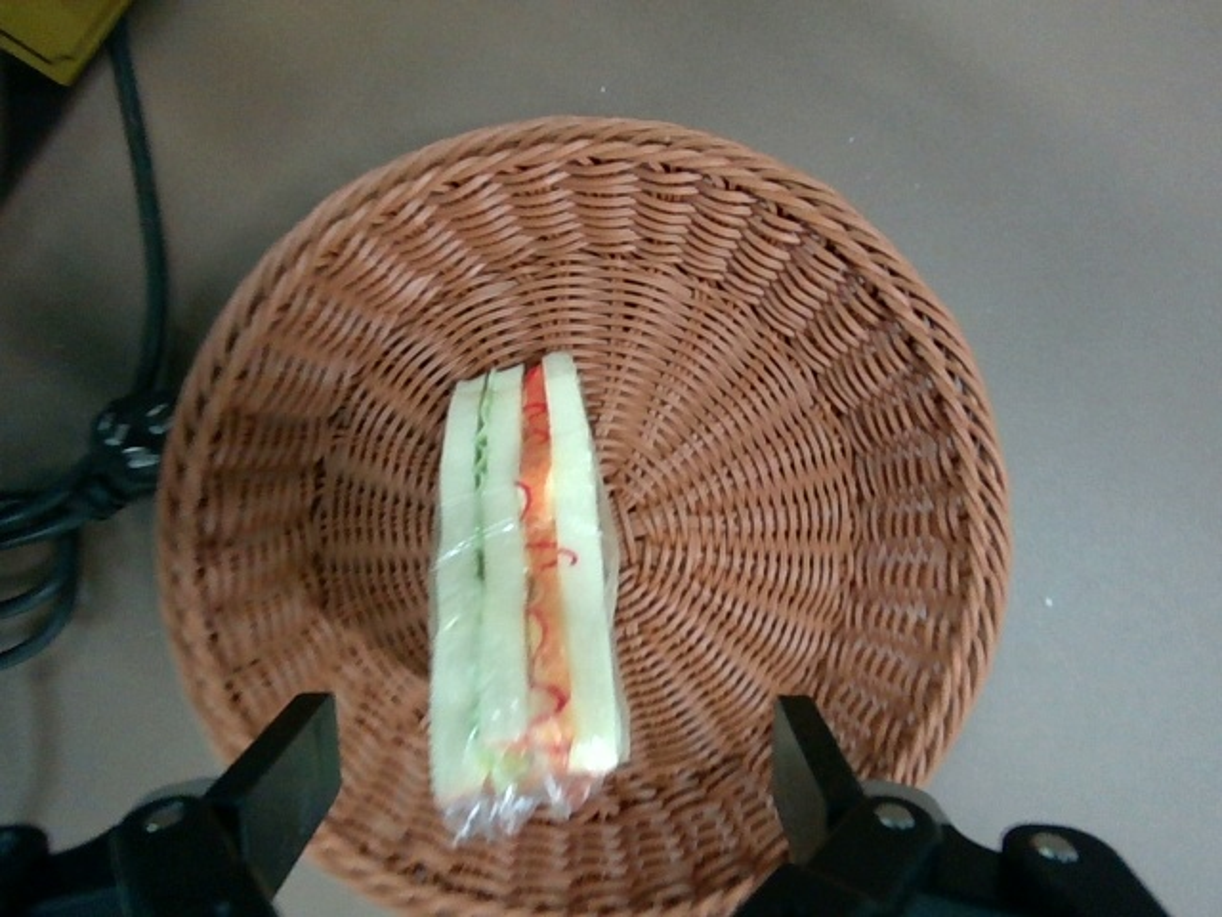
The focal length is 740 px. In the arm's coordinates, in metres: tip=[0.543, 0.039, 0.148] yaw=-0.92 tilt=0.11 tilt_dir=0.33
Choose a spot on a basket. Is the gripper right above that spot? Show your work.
Basket: pixel (791, 419)
Spot straight below the gripper: (565, 659)
Gap right in the image ≈ 0.088 m
Gap up in the image ≈ 0.064 m
Image right, in the arm's axes = (cos(yaw), sin(yaw)) = (cos(-0.92), sin(-0.92)) = (0.606, -0.796)
Image up, in the arm's axes = (-sin(yaw), cos(yaw)) = (0.796, 0.606)
Move = gap right × image right + gap up × image up = 0.088 × (0.606, -0.796) + 0.064 × (0.796, 0.606) = (0.104, -0.031) m
New position = tip + move = (0.543, 0.039) + (0.104, -0.031) = (0.647, 0.008) m
Length of the move = √(0.104² + (-0.031)²) = 0.109 m
Lined up (within 0.02 m)? 0.109 ≥ 0.02, so no
